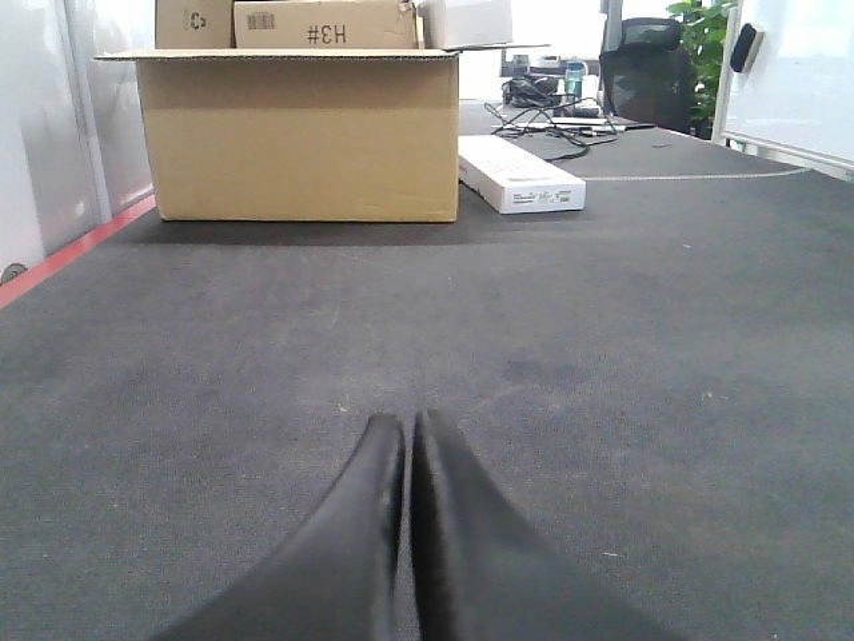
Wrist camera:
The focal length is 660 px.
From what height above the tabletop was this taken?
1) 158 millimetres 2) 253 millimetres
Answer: 2
